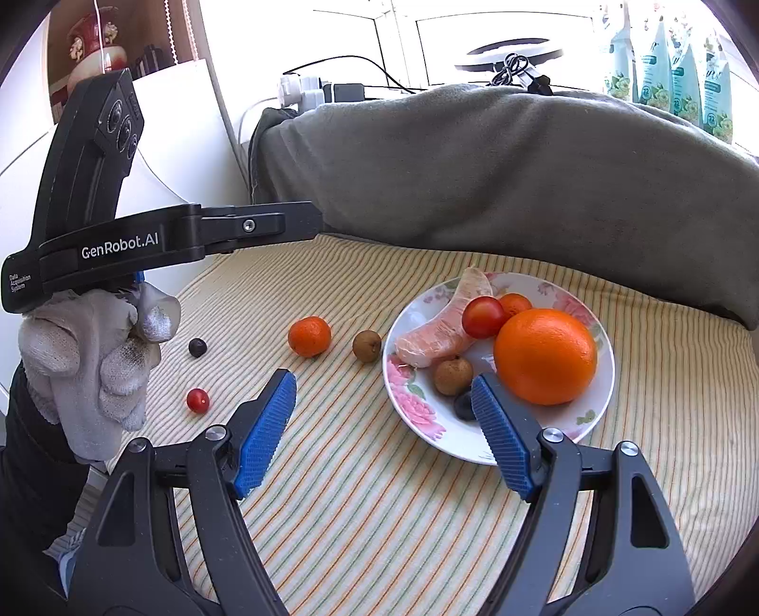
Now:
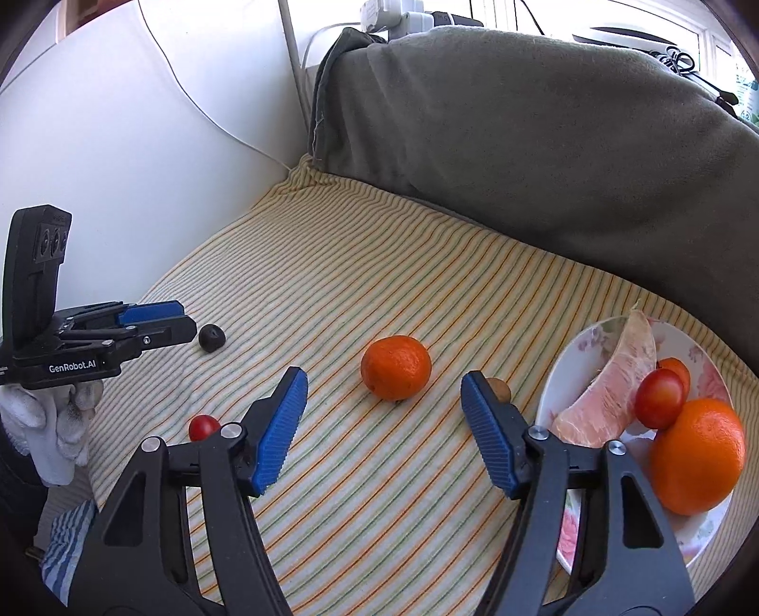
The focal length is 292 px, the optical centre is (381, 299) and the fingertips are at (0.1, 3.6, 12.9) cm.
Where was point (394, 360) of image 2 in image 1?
[304, 329]
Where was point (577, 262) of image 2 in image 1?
[445, 251]
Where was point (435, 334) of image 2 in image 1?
[339, 315]
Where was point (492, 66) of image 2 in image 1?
[352, 130]
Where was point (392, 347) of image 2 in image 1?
[303, 323]
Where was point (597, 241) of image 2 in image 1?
[458, 232]
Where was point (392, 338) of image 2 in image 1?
[304, 318]
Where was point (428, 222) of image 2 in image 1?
[337, 248]
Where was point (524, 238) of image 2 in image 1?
[407, 244]
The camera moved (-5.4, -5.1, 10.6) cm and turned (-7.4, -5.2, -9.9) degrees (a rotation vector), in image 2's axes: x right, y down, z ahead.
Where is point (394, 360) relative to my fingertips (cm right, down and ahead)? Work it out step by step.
In image 1: (304, 329)
Lens distortion: small
Without the rotation = (304, 329) rotated by (7.4, 5.2, 9.9) degrees = (331, 280)
Disparity in y = 280 - 360 = -80 px
Pixels from centre = 280 - 299 = -19 px
Depth = (focal length * move down - pixels from centre * move ahead) / disparity = (292 * (-5.1) - (-19) * 10.6) / (-80) = (-1489.2 - (-201.4)) / (-80) = -1287.8 / (-80) = 16.1 cm
Right of the camera = (x - centre x) * depth / focal length = (394 - 381) * 16.1 / 292 = 0.7 cm
Down from the camera = (y - centre y) * depth / focal length = (360 - 299) * 16.1 / 292 = 3.4 cm
Offset = (right, down, depth) - fingertips = (0.7, 3.4, 16.1) - (0.1, 3.6, 12.9) = (0.6, -0.2, 3.2) cm
If I closed now, would that point be between the fingertips? no
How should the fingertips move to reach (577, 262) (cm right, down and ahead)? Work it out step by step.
In image 1: (445, 251)
Lens distortion: too large to triangulate
Depth: about 21.0 cm
Right of the camera: about 16.9 cm
Down from the camera: about -3.2 cm
Offset = (right, down, depth) - fingertips = (16.9, -3.2, 21.0) - (0.1, 3.6, 12.9) = (16.8, -6.8, 8.1) cm
If I closed now, would that point be between the fingertips? no
